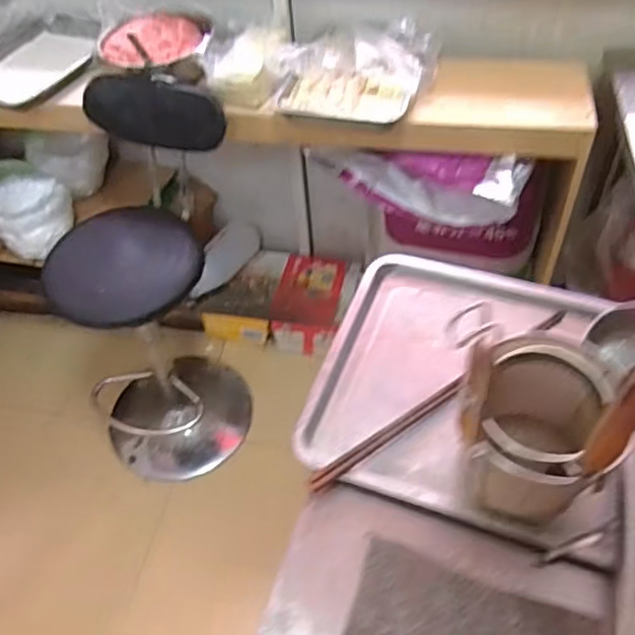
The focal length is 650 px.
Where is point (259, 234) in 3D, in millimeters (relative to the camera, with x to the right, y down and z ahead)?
(-167, -236, 1848)

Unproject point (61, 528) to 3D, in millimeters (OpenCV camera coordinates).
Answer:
(-586, 484, 1478)

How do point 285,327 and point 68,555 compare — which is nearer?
point 68,555

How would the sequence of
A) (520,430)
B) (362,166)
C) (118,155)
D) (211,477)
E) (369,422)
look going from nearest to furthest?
(520,430)
(369,422)
(362,166)
(211,477)
(118,155)

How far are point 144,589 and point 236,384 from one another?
1.719 feet

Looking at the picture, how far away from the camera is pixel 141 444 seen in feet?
5.29

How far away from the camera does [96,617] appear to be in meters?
1.36

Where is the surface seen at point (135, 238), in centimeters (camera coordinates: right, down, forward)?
(-35.0, -15.1, 124.1)

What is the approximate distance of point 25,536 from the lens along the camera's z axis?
1.47 metres

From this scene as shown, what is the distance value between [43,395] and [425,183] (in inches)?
44.26

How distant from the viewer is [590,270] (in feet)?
4.54

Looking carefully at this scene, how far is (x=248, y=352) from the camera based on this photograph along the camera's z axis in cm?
176.4

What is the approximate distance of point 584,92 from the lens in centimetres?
124.7

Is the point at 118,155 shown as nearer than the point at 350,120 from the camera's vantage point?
No

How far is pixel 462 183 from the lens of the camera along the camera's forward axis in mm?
1271

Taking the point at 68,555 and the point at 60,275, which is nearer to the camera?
the point at 60,275

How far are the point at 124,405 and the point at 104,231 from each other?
0.64 metres

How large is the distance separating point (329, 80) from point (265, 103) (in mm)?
134

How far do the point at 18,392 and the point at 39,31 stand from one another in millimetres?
887

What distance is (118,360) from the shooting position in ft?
5.71

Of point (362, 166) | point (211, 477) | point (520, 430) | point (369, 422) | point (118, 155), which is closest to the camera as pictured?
point (520, 430)

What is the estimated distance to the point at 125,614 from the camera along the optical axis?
1363 mm

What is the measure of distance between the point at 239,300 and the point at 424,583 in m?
1.22
